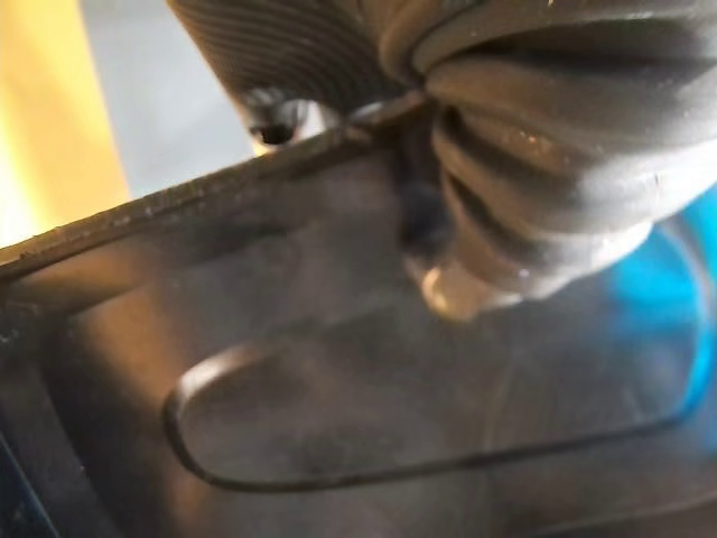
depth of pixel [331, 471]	10.0 cm
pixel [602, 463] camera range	10.2 cm
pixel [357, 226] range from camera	7.8 cm
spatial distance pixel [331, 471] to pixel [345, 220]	7.4 cm
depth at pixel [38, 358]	8.8 cm
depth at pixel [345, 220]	7.8 cm
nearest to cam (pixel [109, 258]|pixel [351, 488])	pixel [109, 258]
